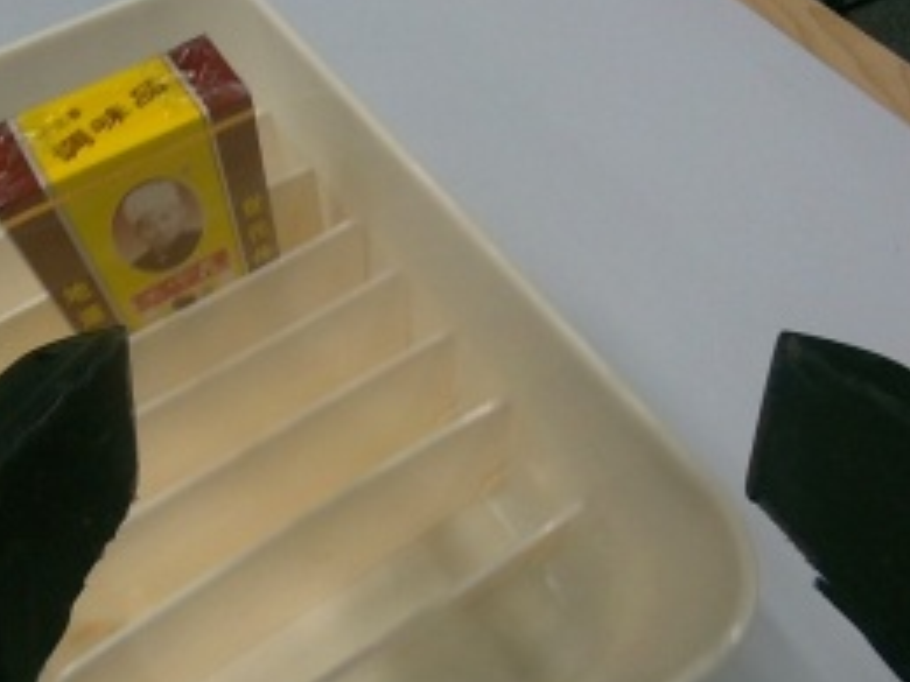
[request] Before I pick it up, is the red-and-yellow shrink-wrapped box at x=117, y=169 wider than 9 cm? Yes or no?
[reply] no
[request] Please identify which of the red-and-yellow shrink-wrapped box at x=117, y=169 and the cream slotted tray at x=425, y=568 is nearest the camera.
[reply] the red-and-yellow shrink-wrapped box
